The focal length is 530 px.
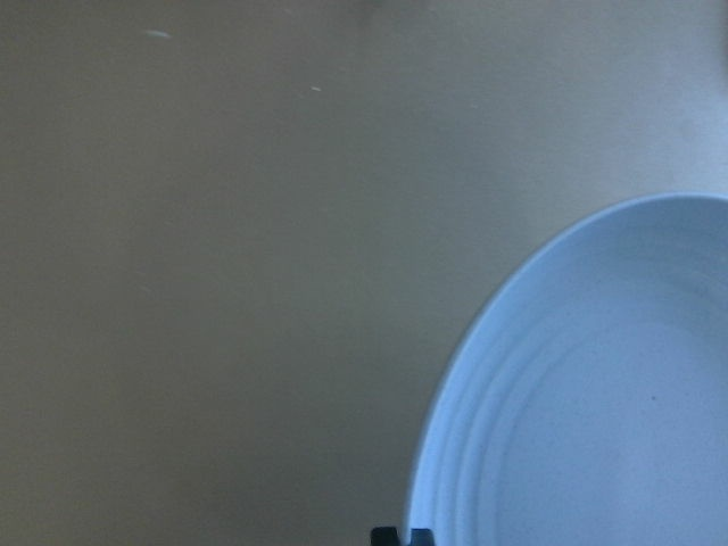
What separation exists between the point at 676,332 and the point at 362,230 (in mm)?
149

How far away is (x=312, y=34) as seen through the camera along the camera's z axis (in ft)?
0.871

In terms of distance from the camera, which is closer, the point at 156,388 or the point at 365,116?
the point at 156,388

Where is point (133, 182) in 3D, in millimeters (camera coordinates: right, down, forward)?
(-102, -41, 234)

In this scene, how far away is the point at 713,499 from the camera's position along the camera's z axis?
0.212 metres

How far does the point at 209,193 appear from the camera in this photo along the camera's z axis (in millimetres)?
246

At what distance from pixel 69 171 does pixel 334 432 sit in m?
0.172

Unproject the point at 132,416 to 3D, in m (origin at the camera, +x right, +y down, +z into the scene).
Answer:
(-0.102, 0.062, 0.233)

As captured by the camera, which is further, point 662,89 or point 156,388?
point 662,89

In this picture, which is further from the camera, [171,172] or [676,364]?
[171,172]

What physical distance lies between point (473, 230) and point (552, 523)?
0.158 m

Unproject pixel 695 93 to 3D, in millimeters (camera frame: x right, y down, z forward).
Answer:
(230, -127, 366)

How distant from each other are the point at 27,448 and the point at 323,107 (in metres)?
0.202

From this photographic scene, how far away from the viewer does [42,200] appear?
221 mm

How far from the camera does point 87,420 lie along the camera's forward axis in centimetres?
22.6

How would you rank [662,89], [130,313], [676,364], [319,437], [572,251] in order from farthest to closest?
[662,89] > [319,437] > [130,313] > [676,364] > [572,251]

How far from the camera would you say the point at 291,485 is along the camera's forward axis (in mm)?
259

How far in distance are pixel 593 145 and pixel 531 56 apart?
6.8cm

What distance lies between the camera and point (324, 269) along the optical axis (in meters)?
0.267

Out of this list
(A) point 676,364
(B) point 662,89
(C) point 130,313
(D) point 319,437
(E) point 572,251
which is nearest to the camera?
(E) point 572,251

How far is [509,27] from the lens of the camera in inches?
12.26

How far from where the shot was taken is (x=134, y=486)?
0.763ft

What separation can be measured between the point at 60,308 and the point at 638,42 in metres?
0.377
